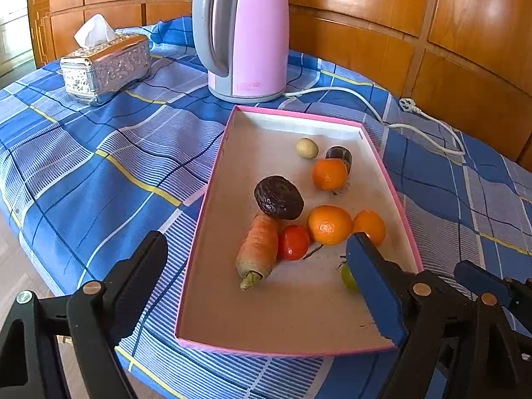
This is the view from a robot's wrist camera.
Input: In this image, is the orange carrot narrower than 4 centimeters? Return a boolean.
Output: True
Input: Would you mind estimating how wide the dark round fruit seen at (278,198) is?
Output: About 4.4 centimeters, judging by the image.
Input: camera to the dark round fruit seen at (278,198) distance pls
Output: About 21.0 centimeters from the camera.
